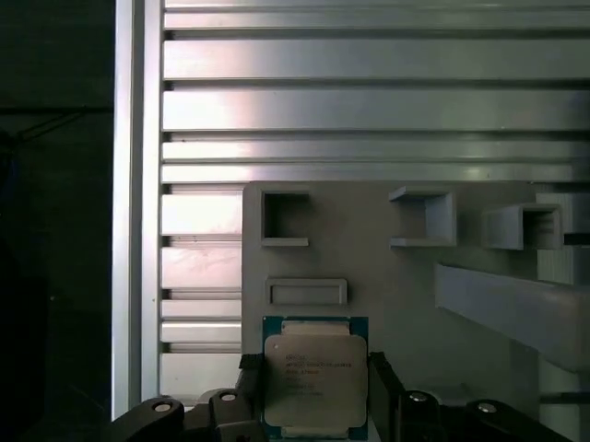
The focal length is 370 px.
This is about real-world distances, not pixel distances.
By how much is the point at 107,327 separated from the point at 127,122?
102.6 centimetres

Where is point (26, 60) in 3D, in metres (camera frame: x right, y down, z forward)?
(-0.846, -0.522, 1.147)

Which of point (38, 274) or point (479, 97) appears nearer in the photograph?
point (479, 97)

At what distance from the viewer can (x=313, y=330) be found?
155mm

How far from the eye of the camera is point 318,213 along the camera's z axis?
27.0cm

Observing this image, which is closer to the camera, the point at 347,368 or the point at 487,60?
the point at 347,368

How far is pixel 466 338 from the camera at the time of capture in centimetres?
26.6

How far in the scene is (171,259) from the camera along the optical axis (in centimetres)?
27.6

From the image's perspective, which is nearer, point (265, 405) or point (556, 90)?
point (265, 405)

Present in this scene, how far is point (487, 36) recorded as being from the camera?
0.920 ft

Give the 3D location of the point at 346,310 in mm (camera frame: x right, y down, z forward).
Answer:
(38, 61, 260)

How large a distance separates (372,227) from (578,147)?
17.2 centimetres

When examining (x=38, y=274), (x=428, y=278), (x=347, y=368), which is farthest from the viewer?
(x=38, y=274)

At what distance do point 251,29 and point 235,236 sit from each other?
0.160 metres

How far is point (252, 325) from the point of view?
0.266 meters

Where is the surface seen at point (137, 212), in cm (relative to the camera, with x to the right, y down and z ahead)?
(-11.8, -1.0, 27.8)

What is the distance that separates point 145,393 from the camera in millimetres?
273

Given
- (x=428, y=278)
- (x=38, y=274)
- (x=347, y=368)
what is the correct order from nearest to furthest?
(x=347, y=368) → (x=428, y=278) → (x=38, y=274)

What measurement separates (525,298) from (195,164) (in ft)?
0.744

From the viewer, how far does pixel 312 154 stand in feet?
0.915

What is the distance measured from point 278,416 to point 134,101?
0.246 m

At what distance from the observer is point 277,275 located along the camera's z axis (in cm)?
26.8

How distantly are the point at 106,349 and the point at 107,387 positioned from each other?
0.379ft
